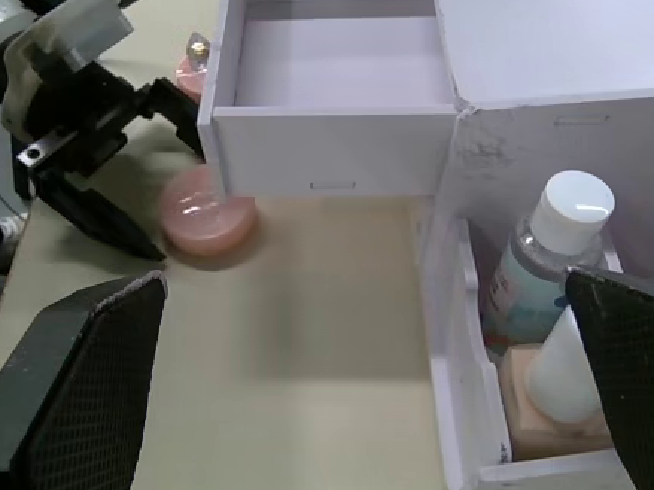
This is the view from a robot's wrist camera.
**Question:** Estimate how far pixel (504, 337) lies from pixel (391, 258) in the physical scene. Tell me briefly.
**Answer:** Estimated: 9 cm.

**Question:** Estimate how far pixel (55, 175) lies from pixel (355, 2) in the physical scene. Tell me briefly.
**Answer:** Estimated: 19 cm.

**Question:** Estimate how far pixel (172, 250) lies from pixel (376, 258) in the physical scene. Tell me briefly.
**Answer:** Estimated: 11 cm.

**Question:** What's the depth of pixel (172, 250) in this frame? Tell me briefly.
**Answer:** 33 cm or so.

